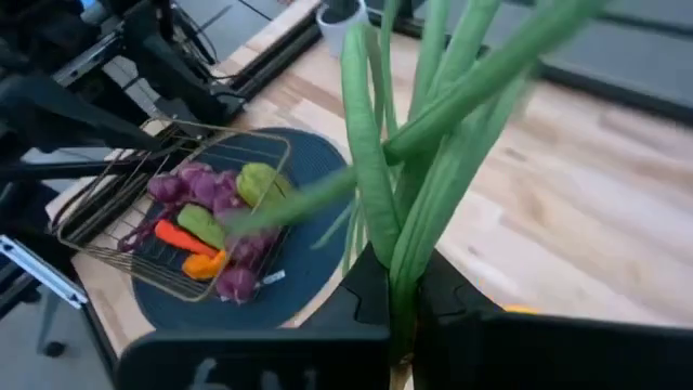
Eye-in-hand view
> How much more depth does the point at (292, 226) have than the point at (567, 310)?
about 0.148 meters
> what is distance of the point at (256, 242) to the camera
about 0.472 meters
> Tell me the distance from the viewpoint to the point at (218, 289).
about 0.459 meters
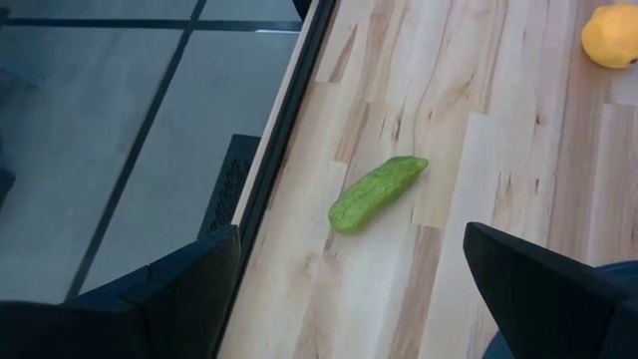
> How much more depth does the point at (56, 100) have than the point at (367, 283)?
about 1.811 meters
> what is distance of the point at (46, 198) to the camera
about 1.907 meters
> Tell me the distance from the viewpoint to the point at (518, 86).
about 0.385 meters
